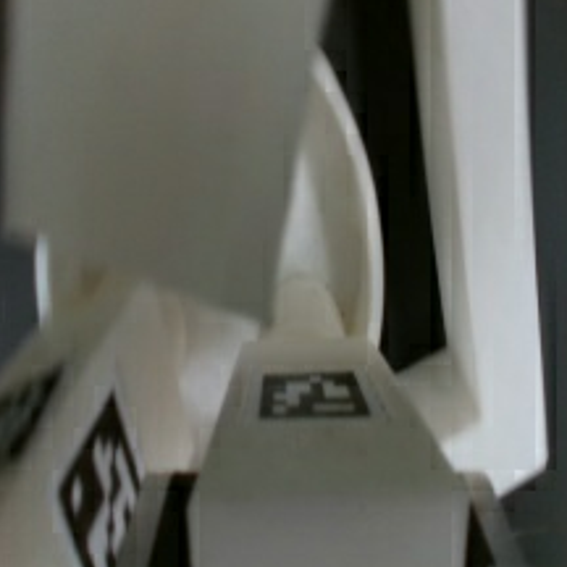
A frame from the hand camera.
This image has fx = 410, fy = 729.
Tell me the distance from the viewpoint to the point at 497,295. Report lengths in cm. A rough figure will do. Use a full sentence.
The range from the camera to the point at 497,295 is 12 centimetres.
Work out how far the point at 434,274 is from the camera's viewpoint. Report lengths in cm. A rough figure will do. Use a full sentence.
The point at 434,274 has a depth from the camera of 15 centimetres.
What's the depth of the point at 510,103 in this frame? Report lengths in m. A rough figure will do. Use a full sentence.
The camera sees the point at 510,103 at a depth of 0.11 metres.
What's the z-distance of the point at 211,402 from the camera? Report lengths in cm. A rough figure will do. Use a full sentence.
Relative to the camera, the point at 211,402 sits at a depth of 14 centimetres.
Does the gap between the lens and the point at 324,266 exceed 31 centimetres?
No.
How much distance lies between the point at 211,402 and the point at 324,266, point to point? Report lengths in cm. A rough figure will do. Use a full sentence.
The Euclidean distance from the point at 211,402 to the point at 324,266 measures 5 centimetres.
